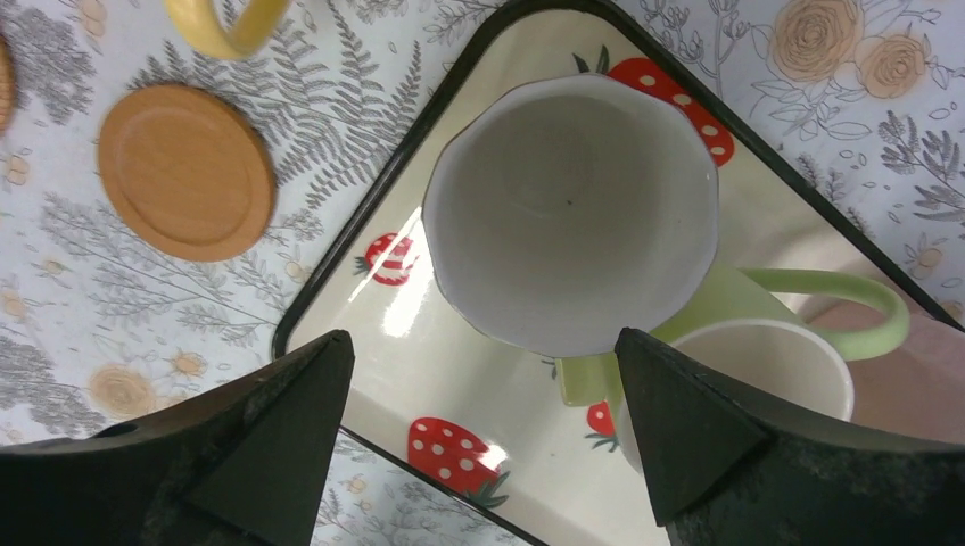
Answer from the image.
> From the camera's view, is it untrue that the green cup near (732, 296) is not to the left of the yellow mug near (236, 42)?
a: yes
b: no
b
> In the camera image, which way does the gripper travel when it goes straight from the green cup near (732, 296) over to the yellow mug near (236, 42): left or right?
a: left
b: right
a
